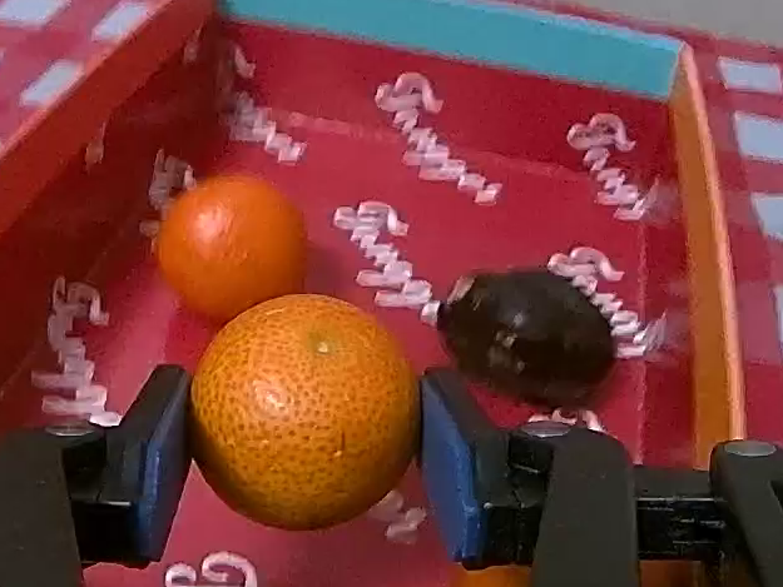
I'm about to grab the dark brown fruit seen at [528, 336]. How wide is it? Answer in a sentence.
Edge to edge, the dark brown fruit seen at [528, 336] spans 4.5 cm.
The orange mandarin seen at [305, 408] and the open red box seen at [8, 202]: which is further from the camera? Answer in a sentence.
As for the orange mandarin seen at [305, 408] and the open red box seen at [8, 202], the farther away is the open red box.
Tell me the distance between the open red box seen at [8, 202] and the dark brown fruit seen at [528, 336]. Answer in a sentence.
Measured point to point, the open red box seen at [8, 202] and the dark brown fruit seen at [528, 336] are 12.8 cm apart.
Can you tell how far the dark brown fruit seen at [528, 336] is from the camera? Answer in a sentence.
The dark brown fruit seen at [528, 336] sits 21.2 cm from the camera.
